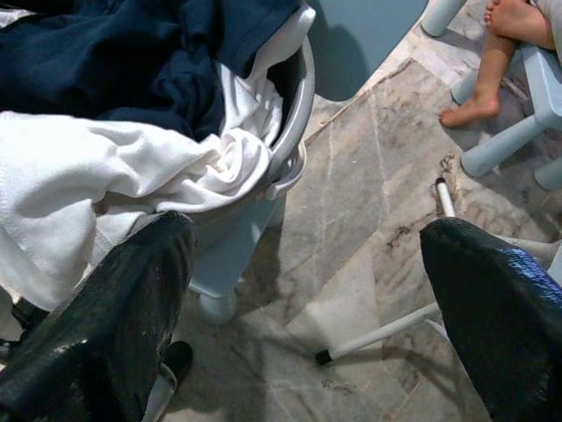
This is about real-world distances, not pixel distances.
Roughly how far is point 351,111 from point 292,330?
66.1 cm

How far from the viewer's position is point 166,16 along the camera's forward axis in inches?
11.35

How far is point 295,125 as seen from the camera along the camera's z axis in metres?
0.317

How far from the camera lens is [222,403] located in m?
0.757

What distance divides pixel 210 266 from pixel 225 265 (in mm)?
24

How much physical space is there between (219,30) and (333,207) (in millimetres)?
717

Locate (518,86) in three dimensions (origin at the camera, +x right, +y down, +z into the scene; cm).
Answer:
(85.2, -43.0, 125.6)

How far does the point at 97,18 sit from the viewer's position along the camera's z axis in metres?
0.270

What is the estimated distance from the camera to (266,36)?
282 mm

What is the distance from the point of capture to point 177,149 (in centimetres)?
25.5

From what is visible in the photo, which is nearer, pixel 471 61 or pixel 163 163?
pixel 163 163

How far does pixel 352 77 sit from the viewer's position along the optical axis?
0.449 m

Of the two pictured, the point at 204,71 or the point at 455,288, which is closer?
the point at 455,288

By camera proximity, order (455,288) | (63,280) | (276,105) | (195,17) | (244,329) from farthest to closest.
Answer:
(244,329) > (276,105) > (195,17) > (63,280) > (455,288)

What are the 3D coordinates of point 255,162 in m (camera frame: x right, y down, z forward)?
(-0.020, -0.035, 0.276)

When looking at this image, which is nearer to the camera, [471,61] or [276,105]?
[276,105]

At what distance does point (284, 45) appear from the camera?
302 millimetres

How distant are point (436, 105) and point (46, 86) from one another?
1.154 metres

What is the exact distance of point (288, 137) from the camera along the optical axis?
311 mm

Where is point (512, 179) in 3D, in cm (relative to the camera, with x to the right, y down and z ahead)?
(73.2, -8.5, 110.8)

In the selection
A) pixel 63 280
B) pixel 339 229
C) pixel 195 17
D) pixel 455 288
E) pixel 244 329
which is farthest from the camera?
pixel 339 229

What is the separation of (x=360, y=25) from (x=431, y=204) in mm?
747

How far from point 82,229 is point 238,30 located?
0.627 ft
